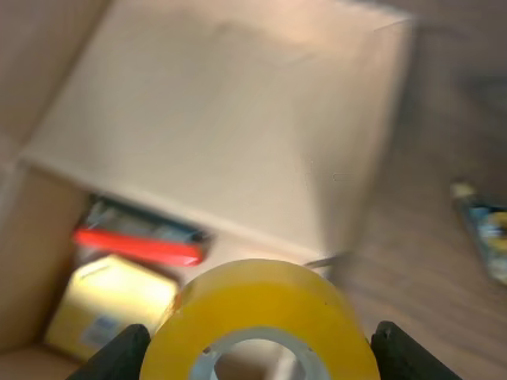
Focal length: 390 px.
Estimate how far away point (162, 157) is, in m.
0.23
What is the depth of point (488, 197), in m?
0.31
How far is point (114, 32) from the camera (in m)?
0.25
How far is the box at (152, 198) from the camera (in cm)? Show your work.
Real span: about 20.0 cm
Edges: (15, 168), (349, 243)
Apparent span = sqrt((349 - 15)^2 + (243 - 168)^2) = 342 px
Depth = focal length * real span / apparent span = 390 * 20.0 / 342 = 22.8 cm
